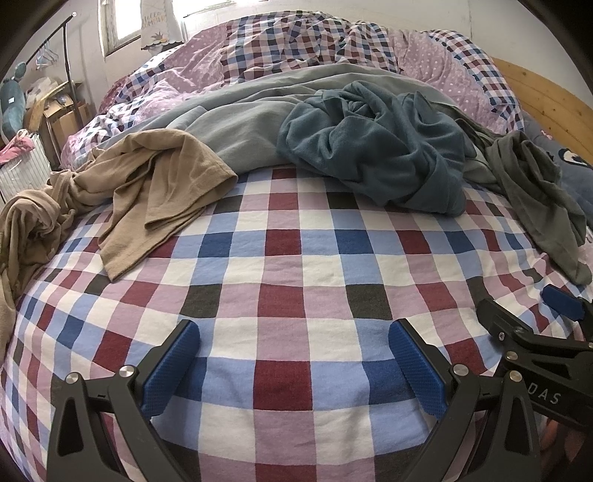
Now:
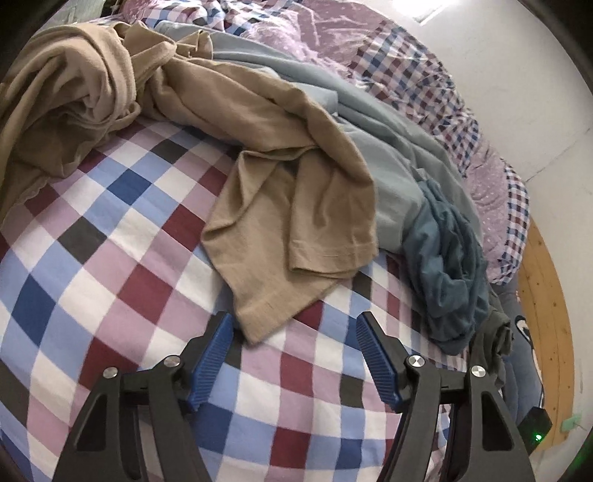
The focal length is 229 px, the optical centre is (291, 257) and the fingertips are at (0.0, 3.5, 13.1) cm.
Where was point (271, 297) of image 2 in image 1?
[130, 250]
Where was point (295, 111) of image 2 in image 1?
[136, 146]
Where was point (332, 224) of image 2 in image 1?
[179, 184]
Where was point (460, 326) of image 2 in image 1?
[403, 163]
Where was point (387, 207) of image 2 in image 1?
[236, 137]
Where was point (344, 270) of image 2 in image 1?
[191, 204]
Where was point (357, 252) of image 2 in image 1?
[195, 185]
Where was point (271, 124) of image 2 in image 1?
[125, 164]
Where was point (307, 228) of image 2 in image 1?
[157, 199]
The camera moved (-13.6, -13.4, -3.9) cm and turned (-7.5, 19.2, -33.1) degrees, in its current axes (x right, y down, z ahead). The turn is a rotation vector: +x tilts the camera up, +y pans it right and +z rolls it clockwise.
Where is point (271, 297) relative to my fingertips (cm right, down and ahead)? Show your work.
In image 1: (130, 250)
Lens distortion: too large to triangulate
Estimated depth ≈ 14.0 cm
Right of the camera = (x - centre x) * depth / focal length = (271 - 291) * 14.0 / 229 = -1.2 cm
Down from the camera = (y - centre y) * depth / focal length = (297 - 257) * 14.0 / 229 = 2.4 cm
From the fingertips = (right, down, depth) - fingertips = (-1.2, 2.4, 14.0) - (0.0, 3.5, 13.1) = (-1.2, -1.1, 0.9) cm
Would the fingertips close on that exact spot? maybe
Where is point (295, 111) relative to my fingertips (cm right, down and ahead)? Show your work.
In image 1: (136, 146)
Lens distortion: too large to triangulate
Estimated depth ≈ 16.3 cm
Right of the camera ≈ 0.4 cm
Down from the camera ≈ -12.1 cm
From the fingertips = (right, down, depth) - fingertips = (0.4, -12.1, 16.3) - (0.0, 3.5, 13.1) = (0.4, -15.6, 3.2) cm
Would the fingertips close on that exact spot? no
